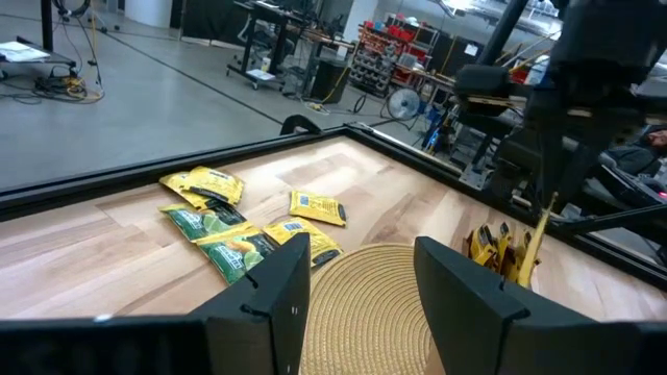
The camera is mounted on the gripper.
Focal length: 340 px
the spot at pixel [191, 134] camera distance (metres) ... 2.1
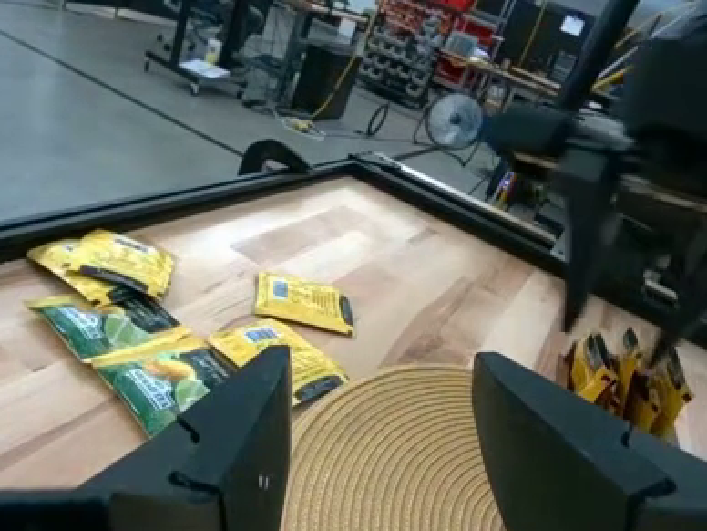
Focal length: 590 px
the spot at pixel [112, 93] camera distance (metres) ... 2.8
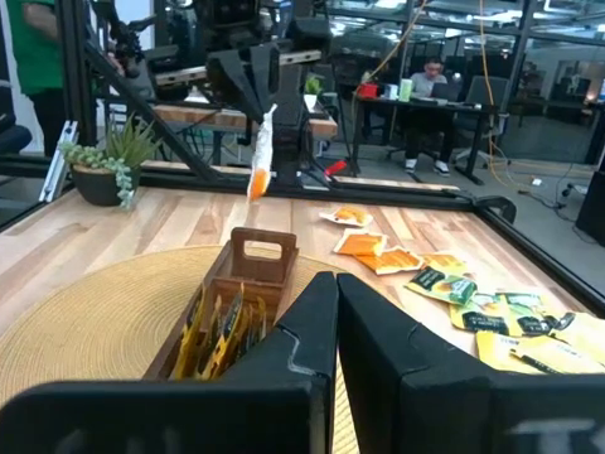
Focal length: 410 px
the spot at pixel [158, 134] camera distance (metres) ... 0.7
